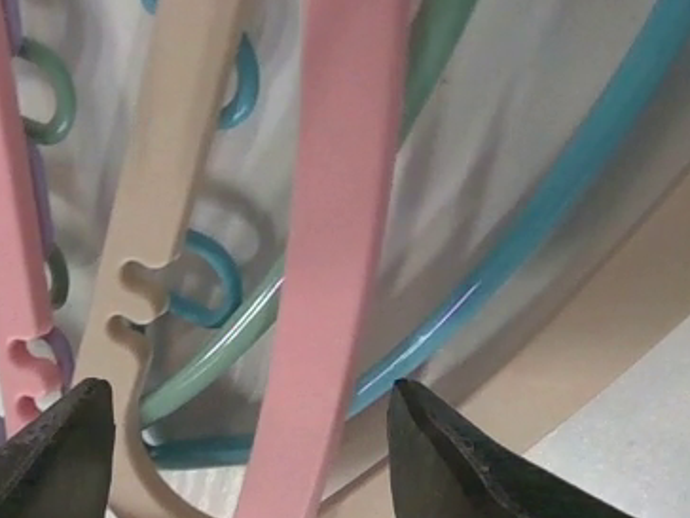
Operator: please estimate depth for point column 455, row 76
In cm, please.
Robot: Roughly 15.0 centimeters.
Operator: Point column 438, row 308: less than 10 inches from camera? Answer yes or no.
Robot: Yes.
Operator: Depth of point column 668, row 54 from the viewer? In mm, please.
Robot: It's roughly 131 millimeters from the lens.
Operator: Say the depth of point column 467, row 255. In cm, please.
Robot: I'd estimate 16.2 centimeters.
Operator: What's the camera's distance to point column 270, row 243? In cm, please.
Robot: Maybe 17.9 centimeters.
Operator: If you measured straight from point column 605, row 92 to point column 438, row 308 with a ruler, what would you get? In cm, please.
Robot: I'd say 5.3 centimeters.
